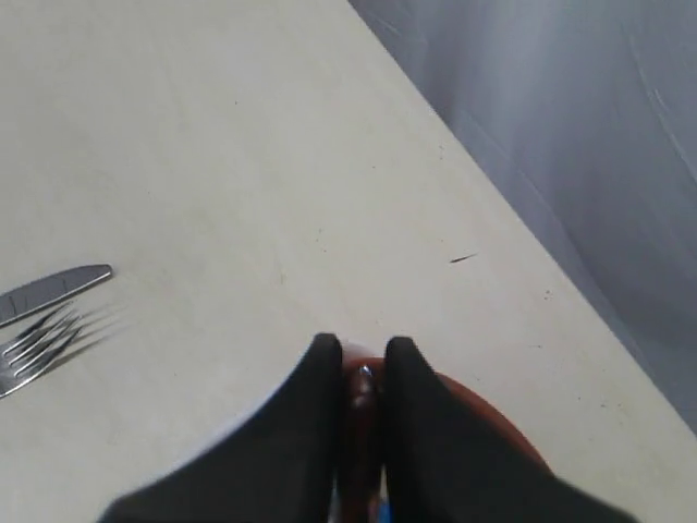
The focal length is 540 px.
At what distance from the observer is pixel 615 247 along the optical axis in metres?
0.768

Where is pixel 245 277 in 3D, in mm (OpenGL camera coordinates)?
(-65, -23, -345)

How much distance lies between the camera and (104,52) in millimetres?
396

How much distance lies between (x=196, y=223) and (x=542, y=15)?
0.565 metres

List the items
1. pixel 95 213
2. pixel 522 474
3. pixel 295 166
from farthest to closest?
pixel 295 166 > pixel 95 213 > pixel 522 474

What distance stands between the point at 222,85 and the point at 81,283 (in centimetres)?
18.2

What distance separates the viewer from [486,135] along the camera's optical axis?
0.857 m

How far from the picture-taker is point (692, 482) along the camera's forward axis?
36.2 centimetres

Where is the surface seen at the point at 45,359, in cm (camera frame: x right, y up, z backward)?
(-16.4, -6.4, -29.4)

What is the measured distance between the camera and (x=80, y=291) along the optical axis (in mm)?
313

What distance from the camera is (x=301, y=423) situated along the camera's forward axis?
0.079 m

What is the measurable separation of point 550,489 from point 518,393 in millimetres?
318

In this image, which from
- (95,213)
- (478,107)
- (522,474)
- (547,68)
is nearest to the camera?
(522,474)

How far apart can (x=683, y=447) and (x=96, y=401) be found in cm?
37.9

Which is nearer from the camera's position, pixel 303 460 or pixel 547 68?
pixel 303 460

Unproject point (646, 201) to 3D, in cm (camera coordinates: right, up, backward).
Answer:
(39.0, 5.2, -70.6)

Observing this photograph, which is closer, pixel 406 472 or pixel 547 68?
pixel 406 472

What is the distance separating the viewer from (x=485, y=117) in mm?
842

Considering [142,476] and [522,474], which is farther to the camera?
[142,476]

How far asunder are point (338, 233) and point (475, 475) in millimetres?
315

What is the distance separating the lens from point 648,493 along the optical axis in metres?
0.350

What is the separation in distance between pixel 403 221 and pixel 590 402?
178 mm

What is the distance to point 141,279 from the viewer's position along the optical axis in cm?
32.7
